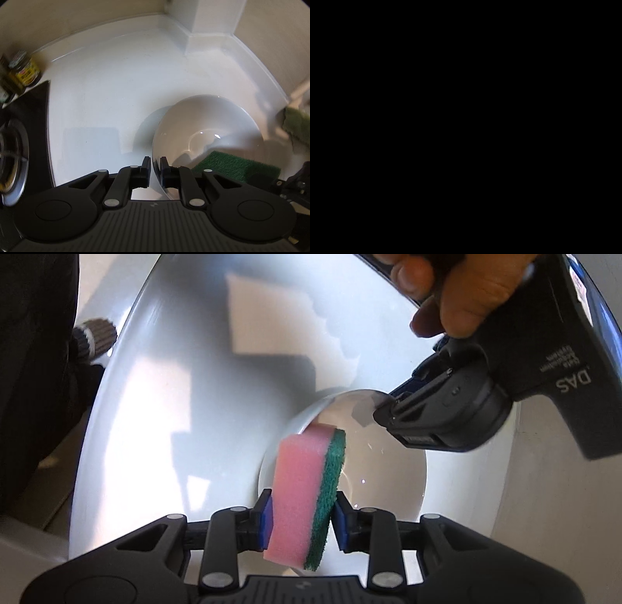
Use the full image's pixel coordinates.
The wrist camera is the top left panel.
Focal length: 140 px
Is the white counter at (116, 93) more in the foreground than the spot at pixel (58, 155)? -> No.
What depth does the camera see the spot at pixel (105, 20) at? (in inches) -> 11.7 inches.
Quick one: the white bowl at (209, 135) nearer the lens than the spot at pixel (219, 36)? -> Yes.
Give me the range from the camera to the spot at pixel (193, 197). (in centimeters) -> Its depth is about 6.3 centimeters.
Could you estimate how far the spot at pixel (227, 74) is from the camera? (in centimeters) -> Looks like 31.2 centimeters.
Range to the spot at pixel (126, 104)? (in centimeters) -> The spot at pixel (126, 104) sits about 26.3 centimeters away.
